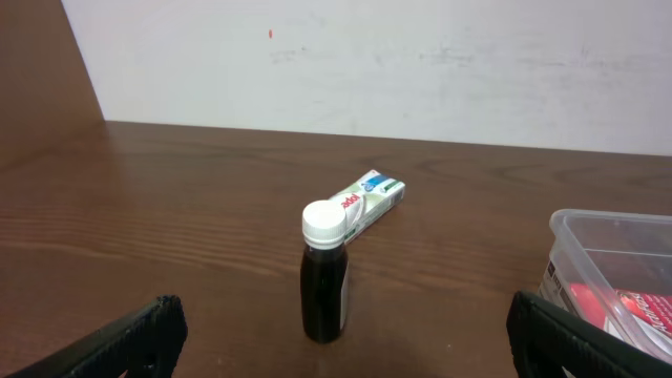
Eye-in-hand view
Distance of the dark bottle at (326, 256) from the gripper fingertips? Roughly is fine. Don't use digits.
Fourteen centimetres.
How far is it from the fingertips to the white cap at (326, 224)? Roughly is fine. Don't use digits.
Thirteen centimetres.
